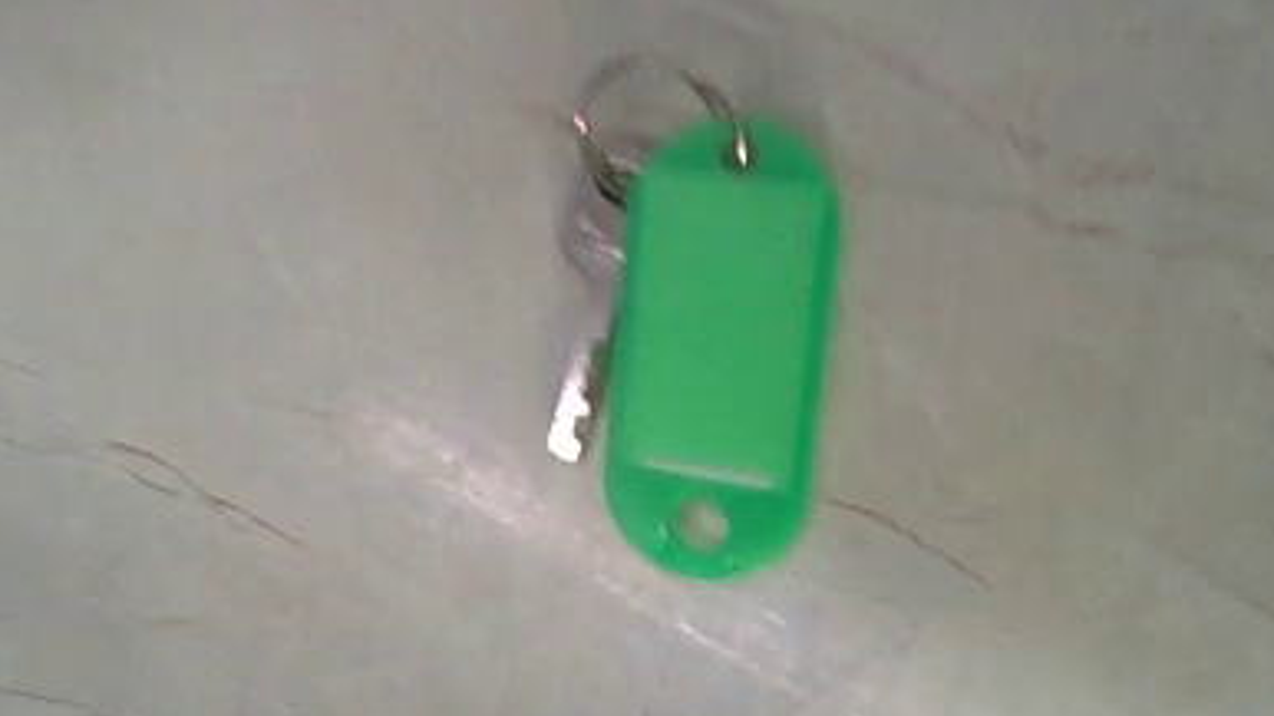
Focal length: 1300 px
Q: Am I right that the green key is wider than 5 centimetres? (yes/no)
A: no
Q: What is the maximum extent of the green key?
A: 4.8 centimetres
